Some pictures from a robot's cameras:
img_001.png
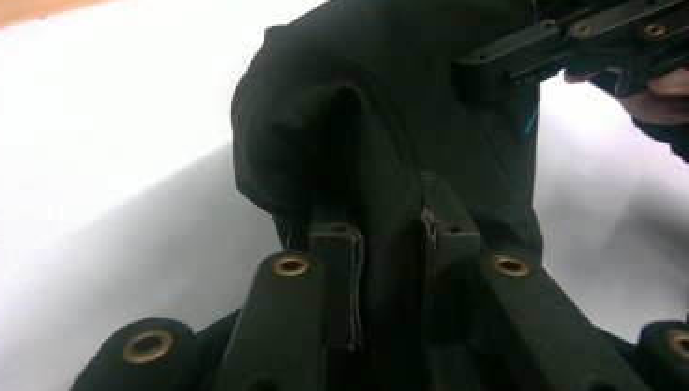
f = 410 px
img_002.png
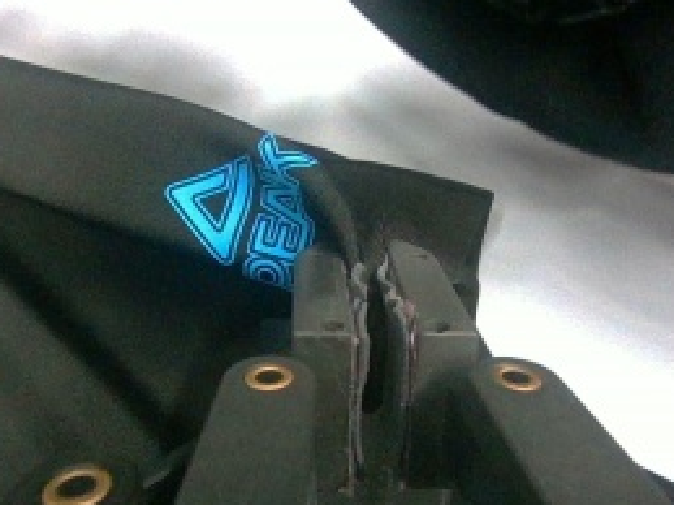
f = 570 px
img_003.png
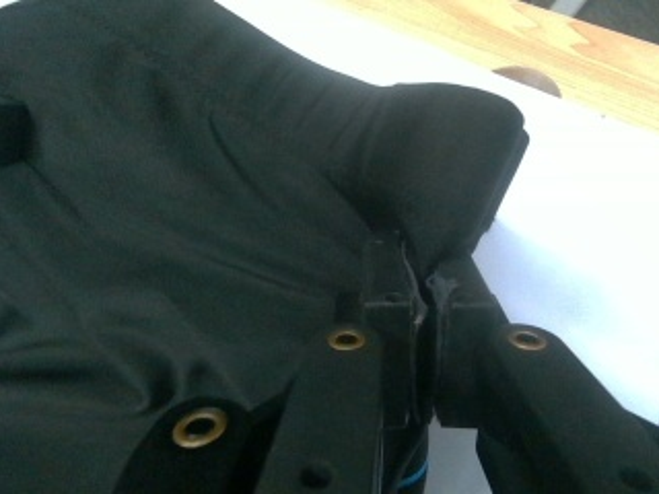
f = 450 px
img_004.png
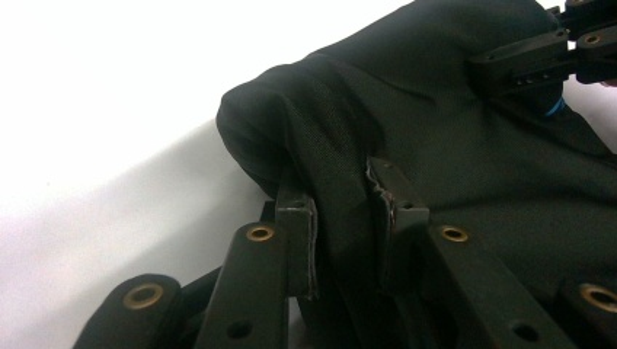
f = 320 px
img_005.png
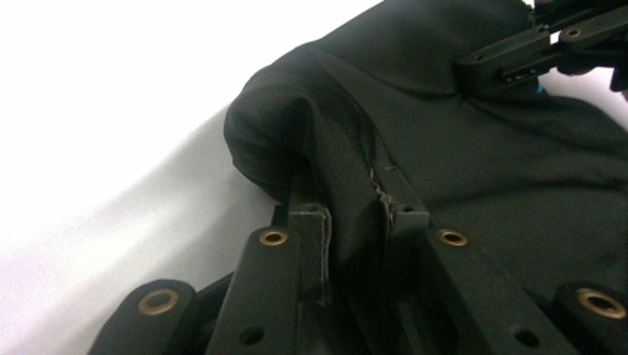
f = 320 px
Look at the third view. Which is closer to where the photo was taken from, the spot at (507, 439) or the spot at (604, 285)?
the spot at (507, 439)
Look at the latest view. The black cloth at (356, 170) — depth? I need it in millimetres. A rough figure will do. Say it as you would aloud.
eighty-eight millimetres
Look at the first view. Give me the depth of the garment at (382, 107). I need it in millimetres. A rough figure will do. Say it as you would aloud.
ninety-four millimetres
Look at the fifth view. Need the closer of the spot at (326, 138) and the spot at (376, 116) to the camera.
the spot at (326, 138)
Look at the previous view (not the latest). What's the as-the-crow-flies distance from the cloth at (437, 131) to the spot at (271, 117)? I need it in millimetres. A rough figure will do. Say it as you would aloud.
one hundred millimetres
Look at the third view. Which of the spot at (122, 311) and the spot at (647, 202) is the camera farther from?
the spot at (647, 202)
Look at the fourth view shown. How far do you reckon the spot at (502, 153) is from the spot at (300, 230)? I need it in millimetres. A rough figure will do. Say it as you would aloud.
one hundred forty-five millimetres
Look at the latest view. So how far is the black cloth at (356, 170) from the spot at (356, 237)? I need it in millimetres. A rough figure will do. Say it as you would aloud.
eighteen millimetres
